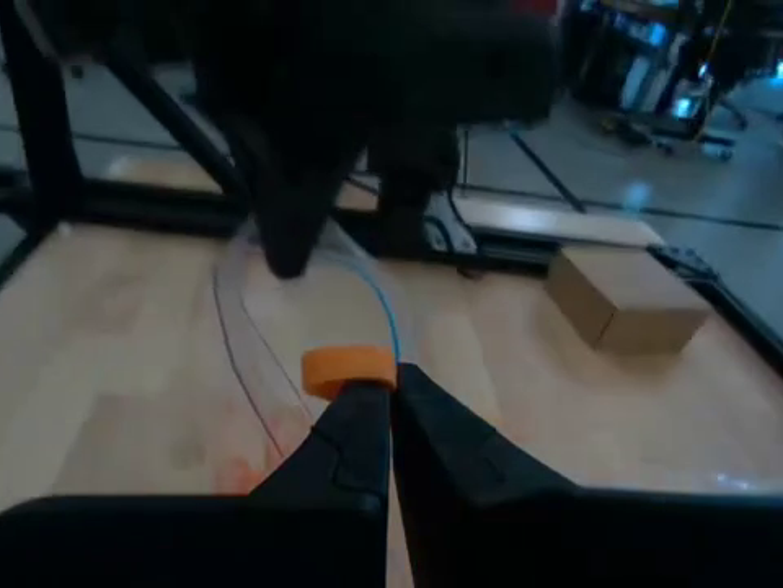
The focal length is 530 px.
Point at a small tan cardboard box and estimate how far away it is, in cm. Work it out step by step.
Pixel: (637, 312)
Endpoints: (561, 251), (679, 349)
Size in pixels = √((679 − 561)² + (349 − 251)²) = 153 px
Physical size ≈ 14.4 cm
Distance = focal length × physical size ÷ size in pixels = 530 × 14.4 ÷ 153 = 49.9 cm
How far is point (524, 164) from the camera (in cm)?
330.8
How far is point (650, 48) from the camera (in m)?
3.965
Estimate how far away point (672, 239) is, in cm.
267.8
